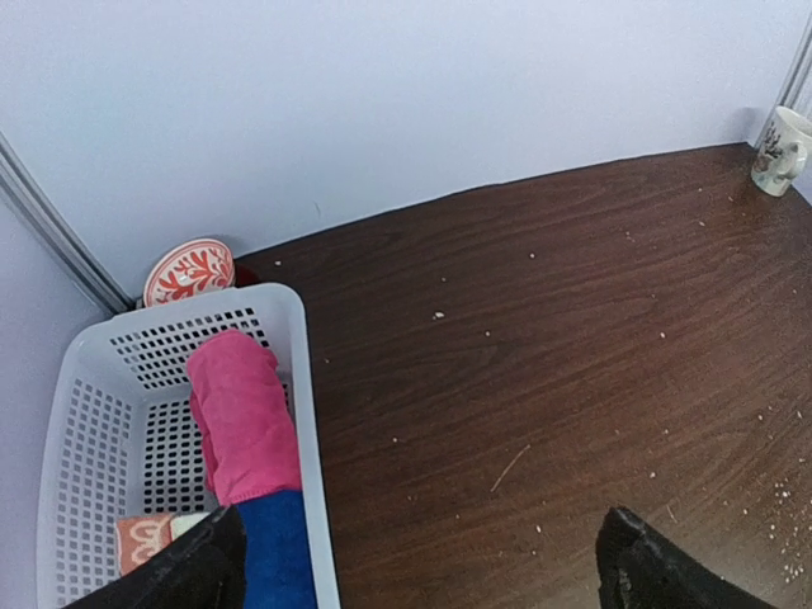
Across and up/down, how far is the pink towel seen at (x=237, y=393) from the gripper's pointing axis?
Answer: left 153mm; down 108mm
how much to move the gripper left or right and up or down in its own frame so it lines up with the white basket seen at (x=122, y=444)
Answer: left 312mm; down 184mm
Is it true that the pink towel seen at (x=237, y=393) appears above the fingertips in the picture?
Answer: yes
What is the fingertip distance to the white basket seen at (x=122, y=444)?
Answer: 418mm
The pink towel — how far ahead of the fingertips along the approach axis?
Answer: 212mm
